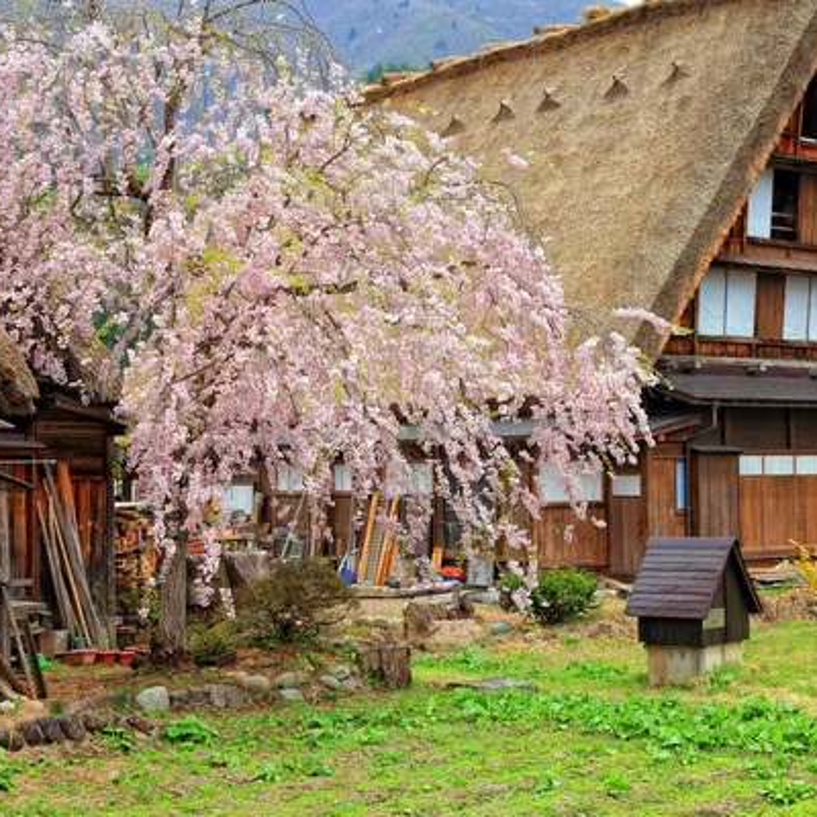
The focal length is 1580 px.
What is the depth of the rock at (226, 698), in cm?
1480.1
